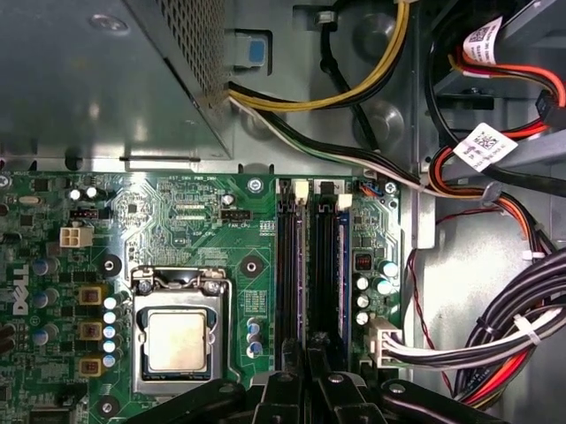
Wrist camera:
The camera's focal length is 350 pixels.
Estimate, in the real 3D scene, the distance from pixel (232,332) to pixel (220,334). Measure in centimeters.
Answer: 0.6 centimetres
From pixel (517,125), how far is pixel (260,402)?
A) 20.1 centimetres
B) 14.2 centimetres
C) 10.1 centimetres
Answer: A) 20.1 centimetres
Camera distance of pixel (232,332)?
A) 6.1 centimetres
B) 32.0 centimetres
C) 10.6 centimetres
D) 18.4 centimetres
Answer: D) 18.4 centimetres
Which is closer to the camera if you compare pixel (260,402) and pixel (356,36)?
A) pixel (260,402)
B) pixel (356,36)
Answer: A) pixel (260,402)
is pixel (220,334) closer than 10 centimetres to the camera
A) Yes
B) No
Answer: B) No
How much distance lies between pixel (140,321) and pixel (95,412), point to point?
A) 1.3 centimetres
B) 2.7 centimetres
C) 5.5 centimetres
Answer: C) 5.5 centimetres
